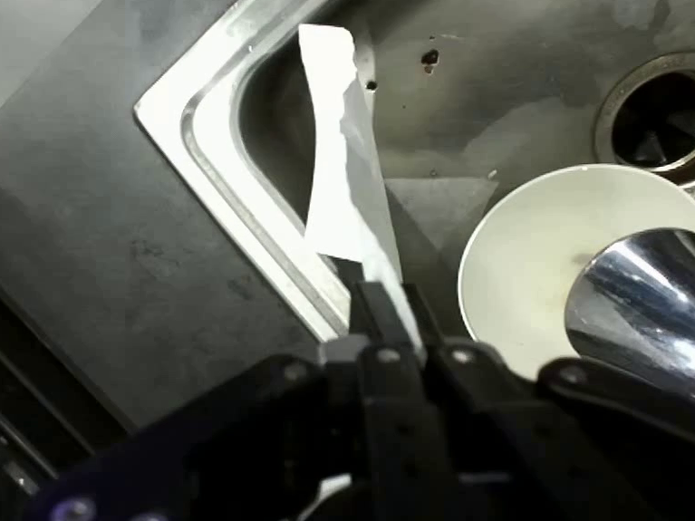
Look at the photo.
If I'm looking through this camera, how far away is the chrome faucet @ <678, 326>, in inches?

9.9 in

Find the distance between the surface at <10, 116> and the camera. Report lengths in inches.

16.9 in

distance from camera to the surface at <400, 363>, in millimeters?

127 mm

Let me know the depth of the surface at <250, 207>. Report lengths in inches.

17.2 in

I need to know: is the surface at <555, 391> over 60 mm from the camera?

yes

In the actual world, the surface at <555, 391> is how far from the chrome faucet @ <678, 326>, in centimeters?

14.9 cm

